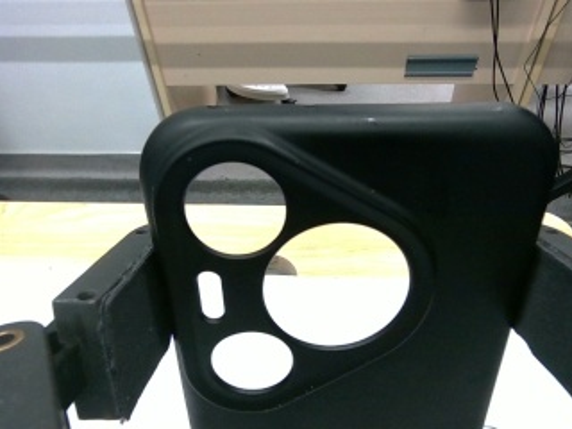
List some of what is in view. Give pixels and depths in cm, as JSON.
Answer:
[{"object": "black phone case", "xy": [428, 233], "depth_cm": 7.7}]

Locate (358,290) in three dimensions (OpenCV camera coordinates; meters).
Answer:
(0.047, 0.049, 0.250)

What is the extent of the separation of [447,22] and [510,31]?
0.183m

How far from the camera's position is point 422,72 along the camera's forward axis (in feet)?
3.898

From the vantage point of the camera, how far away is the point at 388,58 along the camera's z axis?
3.839 feet

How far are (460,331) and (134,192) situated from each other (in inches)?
57.62

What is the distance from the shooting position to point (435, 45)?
44.49 inches

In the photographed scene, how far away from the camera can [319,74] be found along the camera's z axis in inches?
48.35

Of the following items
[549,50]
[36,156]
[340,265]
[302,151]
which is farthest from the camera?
[36,156]

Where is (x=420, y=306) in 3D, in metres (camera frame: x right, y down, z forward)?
(0.029, 0.020, 0.083)

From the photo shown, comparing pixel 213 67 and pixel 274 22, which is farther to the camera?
pixel 213 67

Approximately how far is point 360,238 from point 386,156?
0.239 meters

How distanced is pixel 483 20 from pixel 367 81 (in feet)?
1.193

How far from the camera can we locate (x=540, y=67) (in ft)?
3.703

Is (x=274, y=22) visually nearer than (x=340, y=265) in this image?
No

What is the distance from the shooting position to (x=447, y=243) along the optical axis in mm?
78

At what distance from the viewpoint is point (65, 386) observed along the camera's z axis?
0.065 m

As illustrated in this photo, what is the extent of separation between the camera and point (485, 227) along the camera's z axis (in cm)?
7.6
